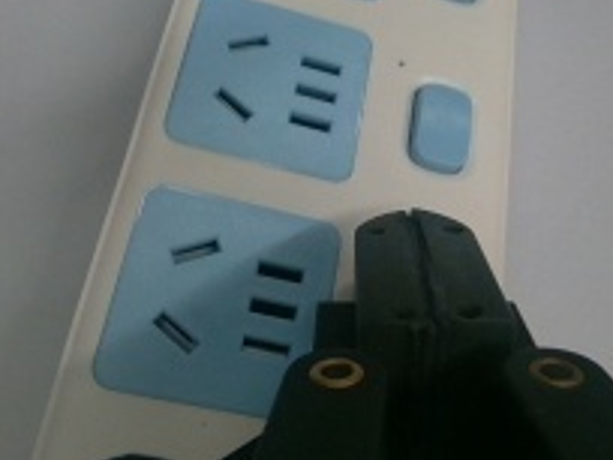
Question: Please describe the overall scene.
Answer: A pale power strip with light blue socket panels lies at an angle on a plain greyish surface. A dark gripper extends into view from the lower right, covering part of the strip.

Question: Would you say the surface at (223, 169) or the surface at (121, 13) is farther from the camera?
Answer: surface at (121, 13)

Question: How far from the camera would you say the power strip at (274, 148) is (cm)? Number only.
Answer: 11.8

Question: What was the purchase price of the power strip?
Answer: The photo cannot show this.

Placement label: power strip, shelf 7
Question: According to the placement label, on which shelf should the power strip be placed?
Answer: Shelf 7.

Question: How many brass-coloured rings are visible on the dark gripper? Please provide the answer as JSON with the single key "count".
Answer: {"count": 2}

